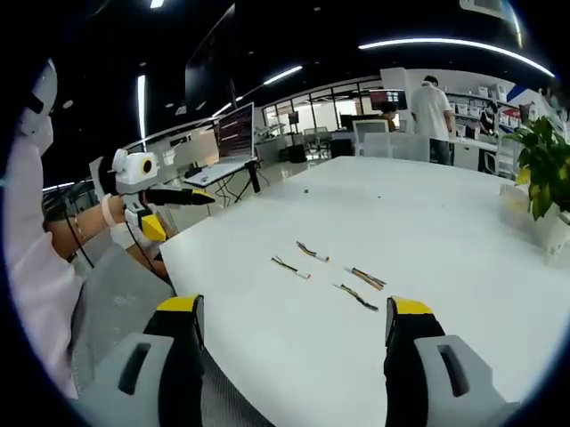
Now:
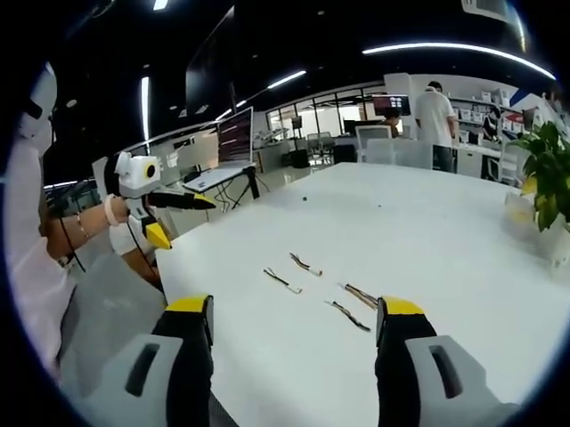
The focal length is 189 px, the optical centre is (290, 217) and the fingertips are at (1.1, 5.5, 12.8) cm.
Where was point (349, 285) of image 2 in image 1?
[356, 269]
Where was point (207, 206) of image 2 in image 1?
[207, 201]
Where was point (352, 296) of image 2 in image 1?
[359, 279]
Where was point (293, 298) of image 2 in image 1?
[302, 283]
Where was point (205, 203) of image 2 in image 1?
[204, 198]
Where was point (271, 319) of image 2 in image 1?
[282, 304]
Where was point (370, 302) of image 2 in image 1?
[377, 284]
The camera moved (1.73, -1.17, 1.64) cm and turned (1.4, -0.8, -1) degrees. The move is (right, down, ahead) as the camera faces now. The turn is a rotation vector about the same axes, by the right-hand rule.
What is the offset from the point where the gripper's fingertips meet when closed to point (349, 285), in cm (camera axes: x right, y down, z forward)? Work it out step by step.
In image 1: (356, 269)
Lens distortion: too large to triangulate
Depth by eye ≈ 28.5 cm
Right of the camera ≈ 9.6 cm
Down from the camera ≈ 11.2 cm
Offset = (right, down, depth) - fingertips = (9.6, 11.2, 28.5) - (1.1, 5.5, 12.8) = (8.5, 5.7, 15.7) cm
Between the fingers? no
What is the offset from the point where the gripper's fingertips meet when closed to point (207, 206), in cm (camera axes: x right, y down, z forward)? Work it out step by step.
In image 1: (207, 201)
Lens distortion: too large to triangulate
Depth by eye ≈ 30.9 cm
Right of the camera ≈ -14.7 cm
Down from the camera ≈ -1.9 cm
Offset = (right, down, depth) - fingertips = (-14.7, -1.9, 30.9) - (1.1, 5.5, 12.8) = (-15.8, -7.4, 18.1) cm
Between the fingers? no
